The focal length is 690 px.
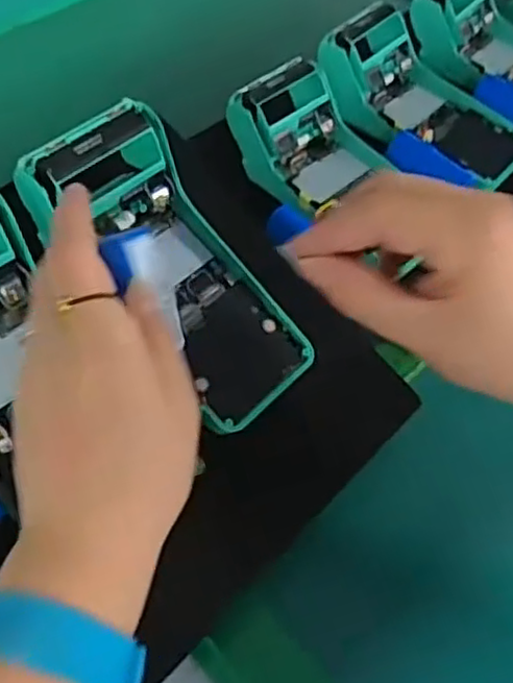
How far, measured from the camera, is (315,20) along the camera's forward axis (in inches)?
30.70

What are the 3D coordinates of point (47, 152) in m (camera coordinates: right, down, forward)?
(-0.099, -0.090, 0.324)

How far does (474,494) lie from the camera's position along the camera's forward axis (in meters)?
0.433

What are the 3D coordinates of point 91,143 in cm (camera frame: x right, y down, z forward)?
(-8.0, -9.6, 33.1)

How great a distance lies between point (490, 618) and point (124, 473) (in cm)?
26.3

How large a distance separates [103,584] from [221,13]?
65.3cm

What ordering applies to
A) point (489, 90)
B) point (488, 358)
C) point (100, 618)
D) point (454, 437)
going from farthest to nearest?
point (489, 90) → point (454, 437) → point (488, 358) → point (100, 618)

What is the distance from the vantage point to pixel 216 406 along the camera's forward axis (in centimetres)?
35.5

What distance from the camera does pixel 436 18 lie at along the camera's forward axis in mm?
568

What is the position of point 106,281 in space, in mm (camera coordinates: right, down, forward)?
(-58, -23, 265)

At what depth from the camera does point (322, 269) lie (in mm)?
281

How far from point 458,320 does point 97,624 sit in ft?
0.562

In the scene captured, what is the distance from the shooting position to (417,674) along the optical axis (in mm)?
381

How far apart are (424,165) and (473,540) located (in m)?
0.259

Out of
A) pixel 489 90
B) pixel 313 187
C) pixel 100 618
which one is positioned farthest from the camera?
pixel 489 90

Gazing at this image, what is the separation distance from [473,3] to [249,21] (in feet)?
0.857

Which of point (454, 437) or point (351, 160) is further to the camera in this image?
point (351, 160)

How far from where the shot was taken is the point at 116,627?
0.801ft

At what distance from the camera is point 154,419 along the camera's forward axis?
0.262 m

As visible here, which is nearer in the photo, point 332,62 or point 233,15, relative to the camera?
point 332,62

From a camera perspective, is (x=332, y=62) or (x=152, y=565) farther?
(x=332, y=62)

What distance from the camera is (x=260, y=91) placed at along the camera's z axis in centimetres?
47.6

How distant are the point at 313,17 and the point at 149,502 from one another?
679 millimetres
